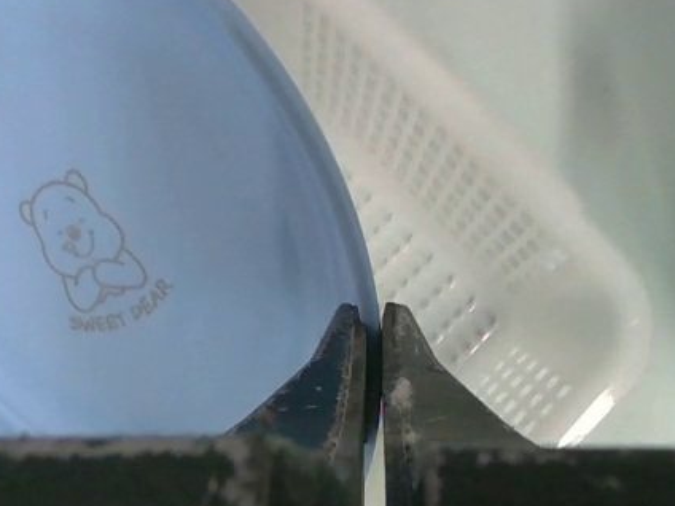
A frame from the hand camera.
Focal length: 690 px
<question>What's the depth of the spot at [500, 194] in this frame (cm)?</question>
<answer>28.8 centimeters.</answer>
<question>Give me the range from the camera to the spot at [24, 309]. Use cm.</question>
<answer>21.3 centimeters.</answer>
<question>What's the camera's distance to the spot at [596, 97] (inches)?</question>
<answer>14.6 inches.</answer>
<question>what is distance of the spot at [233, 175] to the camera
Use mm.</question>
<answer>163 millimeters.</answer>
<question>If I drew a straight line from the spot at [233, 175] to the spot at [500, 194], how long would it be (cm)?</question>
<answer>15.6 centimeters.</answer>
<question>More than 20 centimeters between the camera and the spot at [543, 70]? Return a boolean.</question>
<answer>True</answer>
